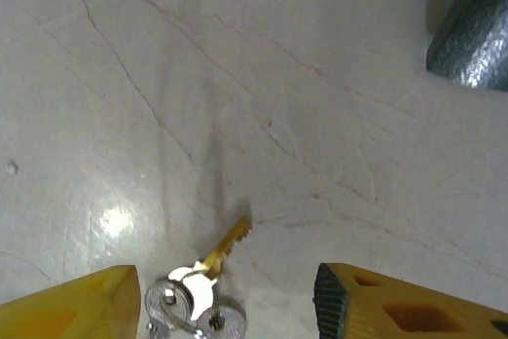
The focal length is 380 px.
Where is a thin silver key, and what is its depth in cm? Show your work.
Pixel: (221, 325)
Opposite edges: (196, 338), (243, 338)
Size in the image = 243 − 196 = 47 px
Real size ≈ 1.6 cm
Distance from the camera = focal length × real size / size in the image = 380 × 1.6 / 47 = 12.9 cm
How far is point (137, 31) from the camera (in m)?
0.114
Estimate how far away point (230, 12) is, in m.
0.108
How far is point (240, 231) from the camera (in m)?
0.117
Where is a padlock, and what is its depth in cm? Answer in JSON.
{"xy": [485, 43], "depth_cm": 8.2}
